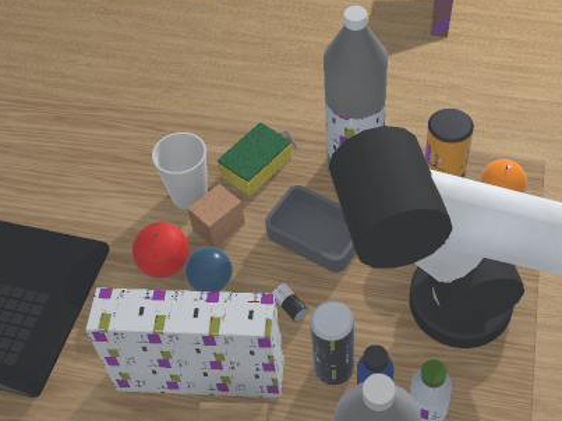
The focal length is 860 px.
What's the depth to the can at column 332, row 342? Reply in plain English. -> The distance between the lens and the can at column 332, row 342 is 103.6 centimetres.
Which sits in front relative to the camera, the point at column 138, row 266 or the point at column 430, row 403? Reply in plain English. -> Of the point at column 138, row 266 and the point at column 430, row 403, the lower depth value goes to the point at column 430, row 403.
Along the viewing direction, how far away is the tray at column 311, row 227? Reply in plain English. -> The camera sees the tray at column 311, row 227 at a depth of 128.2 centimetres.
